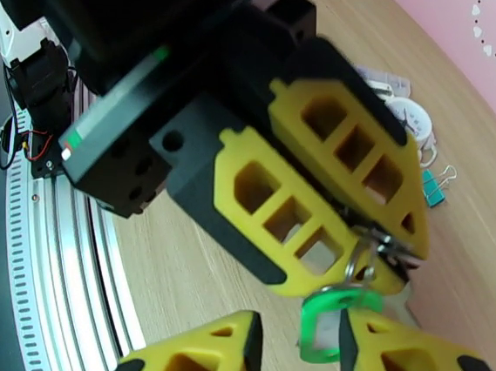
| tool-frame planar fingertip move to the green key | Right by 0.4cm, up by 0.8cm |
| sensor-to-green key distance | 8.6cm |
